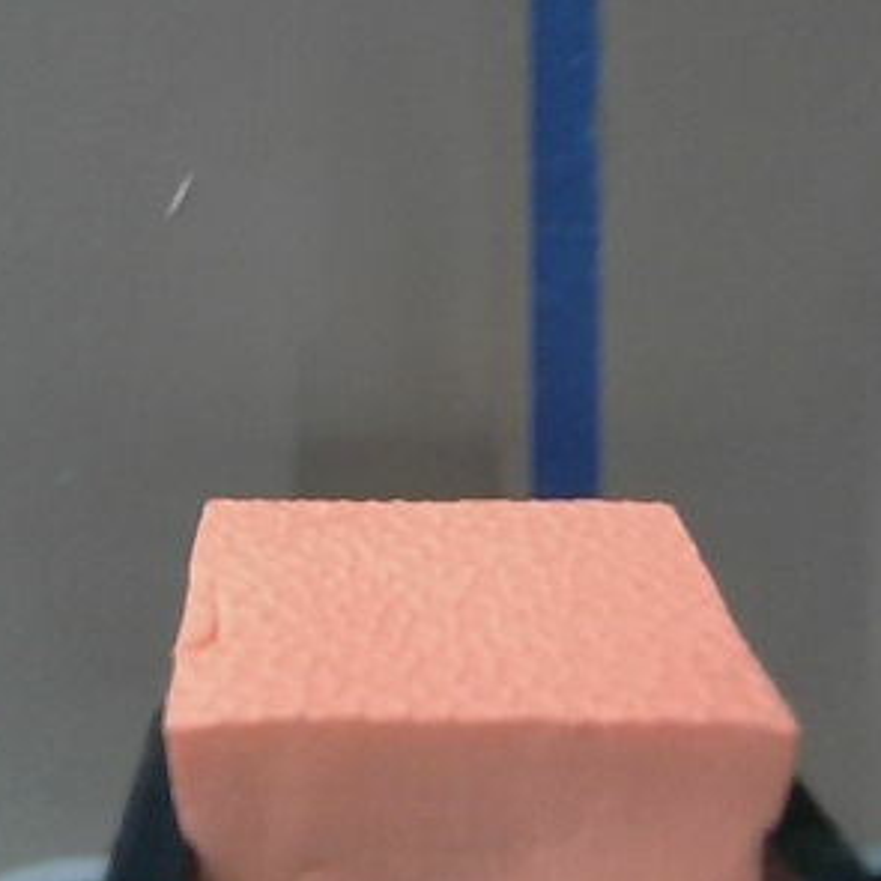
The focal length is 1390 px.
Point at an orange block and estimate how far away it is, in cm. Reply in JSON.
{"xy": [482, 745], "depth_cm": 11.0}
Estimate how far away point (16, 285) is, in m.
0.20
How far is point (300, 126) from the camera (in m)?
0.20
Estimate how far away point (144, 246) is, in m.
0.20
